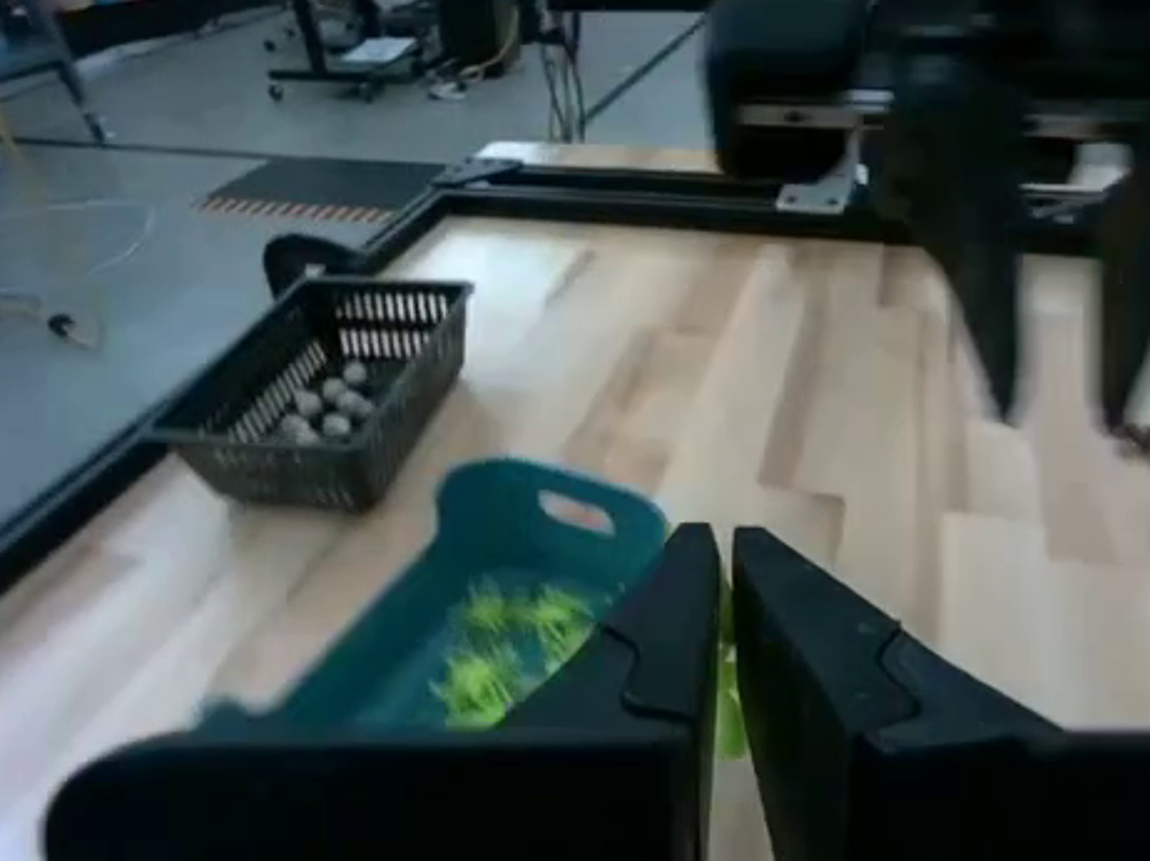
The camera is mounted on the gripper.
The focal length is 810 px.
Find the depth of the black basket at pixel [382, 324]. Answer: about 19.1 in
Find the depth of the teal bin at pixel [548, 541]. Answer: about 13.2 in
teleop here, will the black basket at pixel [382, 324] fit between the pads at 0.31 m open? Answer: yes
